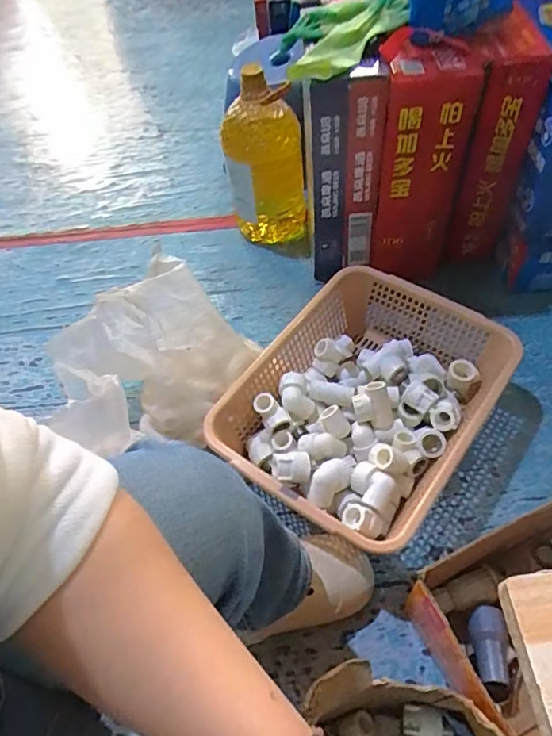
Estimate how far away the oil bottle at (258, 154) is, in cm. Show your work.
Edges: (250, 64), (275, 244)
Physical size ≈ 37.6 cm
Apparent size = √((275 − 250)² + (244 − 64)²) = 182 px
Focal length ≈ 510 px
Depth = focal length × physical size ÷ apparent size = 510 × 37.6 ÷ 182 = 105.4 cm
